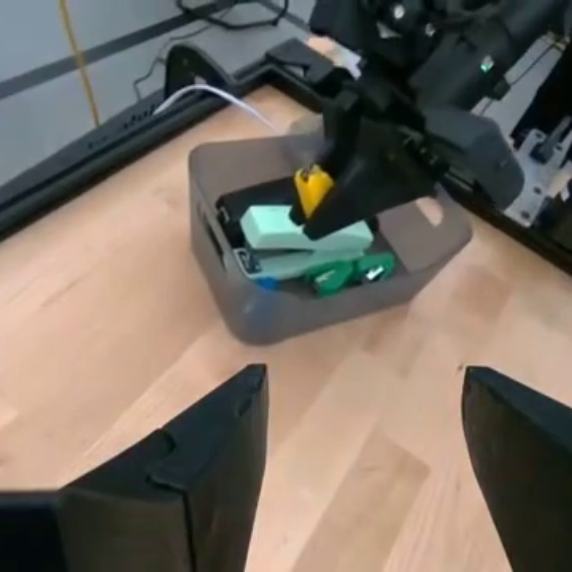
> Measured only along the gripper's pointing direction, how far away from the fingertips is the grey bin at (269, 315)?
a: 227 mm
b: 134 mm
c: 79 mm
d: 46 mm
a: 227 mm
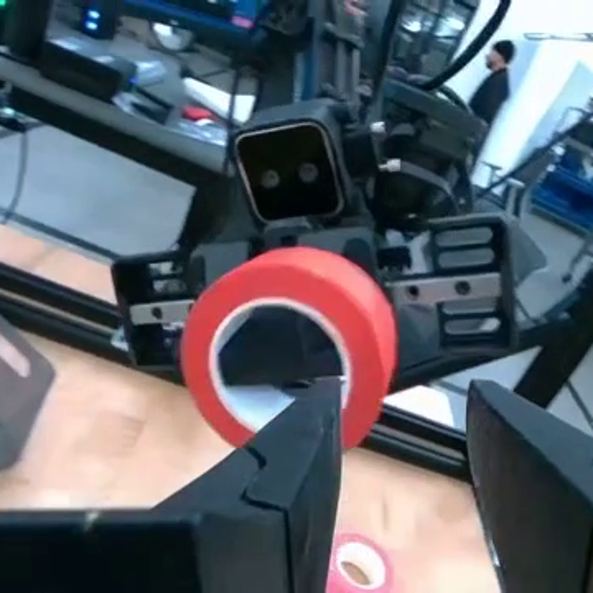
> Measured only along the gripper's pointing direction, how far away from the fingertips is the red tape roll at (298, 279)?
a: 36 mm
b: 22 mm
a: 36 mm
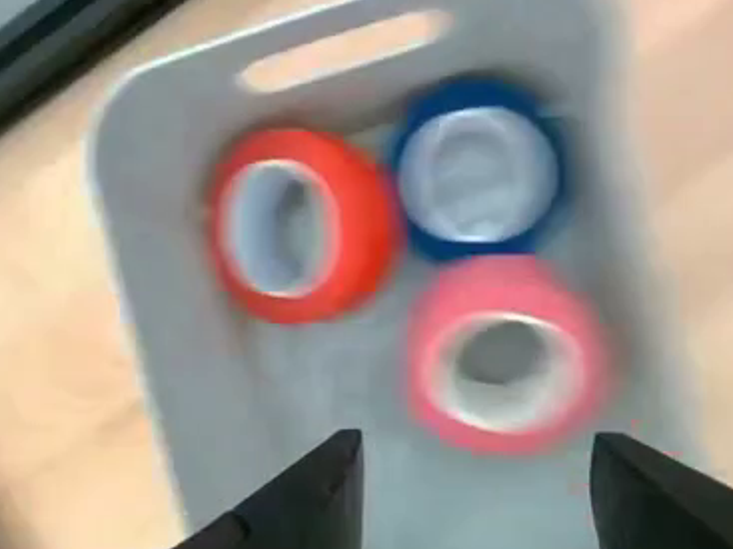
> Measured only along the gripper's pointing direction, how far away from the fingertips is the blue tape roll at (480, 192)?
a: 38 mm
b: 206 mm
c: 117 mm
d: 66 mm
c: 117 mm
